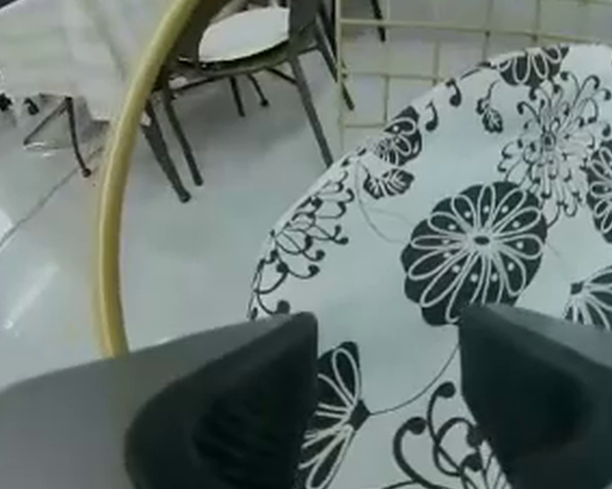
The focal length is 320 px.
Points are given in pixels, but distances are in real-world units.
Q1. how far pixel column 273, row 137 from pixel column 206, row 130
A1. Pixel column 273, row 137 and pixel column 206, row 130 sit about 281 mm from each other.

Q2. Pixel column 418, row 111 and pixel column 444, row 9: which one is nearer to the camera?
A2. When pixel column 418, row 111 and pixel column 444, row 9 are compared by distance to the camera, the closer is pixel column 418, row 111.

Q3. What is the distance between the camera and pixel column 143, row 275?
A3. The camera sees pixel column 143, row 275 at a depth of 824 mm.

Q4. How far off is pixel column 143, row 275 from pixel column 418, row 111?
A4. The distance separating pixel column 418, row 111 and pixel column 143, row 275 is roughly 805 mm.

